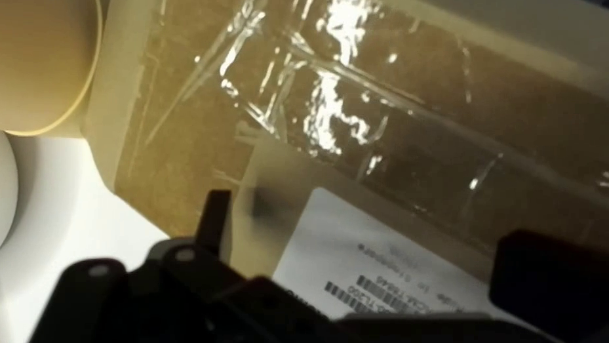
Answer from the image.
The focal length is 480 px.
Distance from the barcode label at x=356, y=269 to the spot at x=226, y=134? A rough figure will do.
About 64 mm, straight-line.
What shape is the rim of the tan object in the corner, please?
The visible part of its rim is curved.
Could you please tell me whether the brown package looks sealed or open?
It looks sealed, with shiny clear tape across it.
If I'm looking through this camera, how far away is the barcode label at x=356, y=269? A rough figure will do.
Its depth is about 159 mm.
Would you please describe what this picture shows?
A dark gripper is close to a brown package covered in shiny clear tape with a white printed label, next to a tan object with a rounded edge and a white surface.
